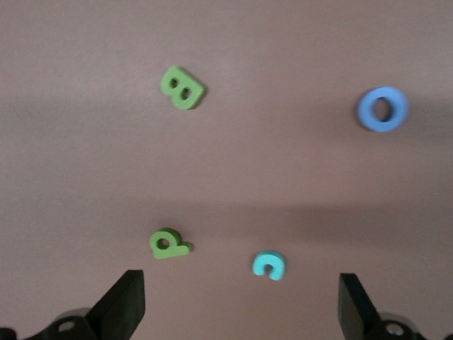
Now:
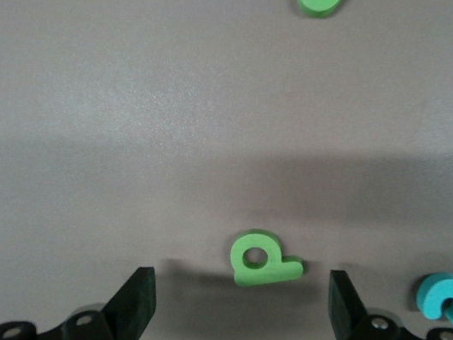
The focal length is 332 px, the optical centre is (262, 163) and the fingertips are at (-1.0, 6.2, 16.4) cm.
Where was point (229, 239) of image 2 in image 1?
[149, 233]
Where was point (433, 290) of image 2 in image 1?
[259, 260]
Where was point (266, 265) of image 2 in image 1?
[169, 247]
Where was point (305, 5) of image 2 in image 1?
[176, 106]
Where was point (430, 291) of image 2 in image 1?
[257, 261]
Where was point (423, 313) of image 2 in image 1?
[254, 272]
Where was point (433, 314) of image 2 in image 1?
[259, 272]
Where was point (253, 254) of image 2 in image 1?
[162, 242]
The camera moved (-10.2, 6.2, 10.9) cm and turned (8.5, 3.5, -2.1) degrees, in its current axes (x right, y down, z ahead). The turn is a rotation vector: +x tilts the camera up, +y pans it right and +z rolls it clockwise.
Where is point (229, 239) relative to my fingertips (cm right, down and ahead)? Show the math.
In image 1: (149, 233)
Lens distortion: small
With the camera's turn undone = (149, 233) rotated by (-8.5, -3.5, 2.1) degrees = (117, 284)
Shift in x = 117 - 229 = -112 px
Pixels from centre = 117 - 262 = -145 px
Depth = (focal length × move right - pixels from centre × move ahead) / shift = (332 × (-10.2) - (-145) × 10.9) / (-112) = (-3386.4 - (-1580.5)) / (-112) = -1805.9 / (-112) = 16.1 cm
Right of the camera = (x - centre x) × depth / focal length = (229 - 262) × 16.1 / 332 = -1.6 cm
Down from the camera = (y - centre y) × depth / focal length = (239 - 163) × 16.1 / 332 = 3.7 cm
Offset = (right, down, depth) - fingertips = (-1.6, 3.7, 16.1) - (-1.0, 6.2, 16.4) = (-0.6, -2.5, -0.3) cm
Between the fingers? no
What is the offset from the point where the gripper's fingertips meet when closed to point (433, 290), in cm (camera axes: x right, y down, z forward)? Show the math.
In image 1: (259, 260)
Lens distortion: small
With the camera's turn undone = (259, 260) rotated by (-8.5, -3.5, 2.1) degrees = (233, 316)
Shift in x = 233 - 433 = -200 px
Pixels from centre = 233 - 262 = -29 px
Depth = (focal length × move right - pixels from centre × move ahead) / shift = (332 × (-10.2) - (-29) × 10.9) / (-200) = (-3386.4 - (-316.1)) / (-200) = -3070.3 / (-200) = 15.4 cm
Right of the camera = (x - centre x) × depth / focal length = (433 - 262) × 15.4 / 332 = 7.9 cm
Down from the camera = (y - centre y) × depth / focal length = (290 - 163) × 15.4 / 332 = 5.9 cm
Offset = (right, down, depth) - fingertips = (7.9, 5.9, 15.4) - (-1.0, 6.2, 16.4) = (8.9, -0.3, -1.0) cm
Between the fingers? no
